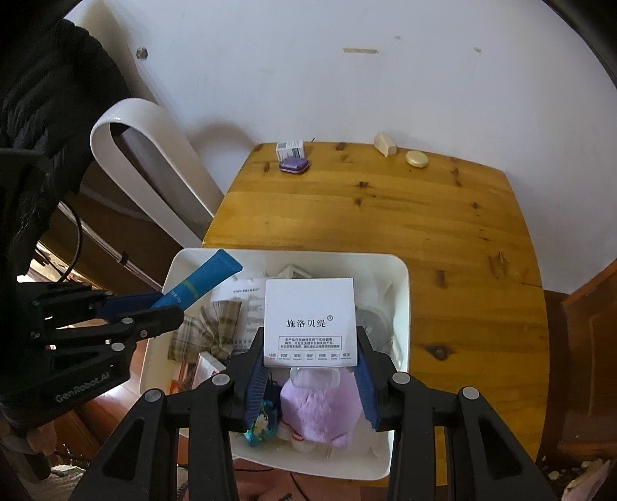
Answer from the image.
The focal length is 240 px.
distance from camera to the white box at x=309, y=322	10.5 cm
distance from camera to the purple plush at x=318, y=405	20.7 cm
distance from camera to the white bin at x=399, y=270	25.8 cm
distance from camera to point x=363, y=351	9.6 cm
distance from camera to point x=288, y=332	10.4 cm
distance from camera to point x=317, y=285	11.2 cm
